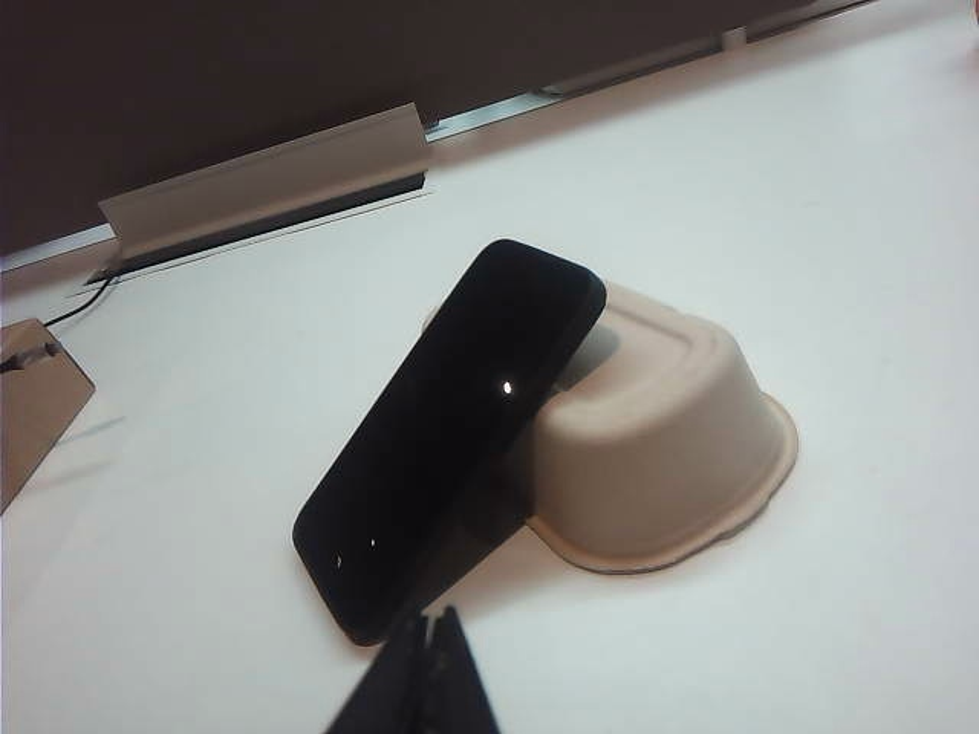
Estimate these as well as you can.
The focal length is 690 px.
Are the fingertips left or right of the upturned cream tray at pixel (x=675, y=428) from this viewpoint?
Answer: left
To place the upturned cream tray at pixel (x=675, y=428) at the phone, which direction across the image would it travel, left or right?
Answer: left
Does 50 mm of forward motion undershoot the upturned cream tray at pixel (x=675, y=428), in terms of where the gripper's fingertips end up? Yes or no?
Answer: yes
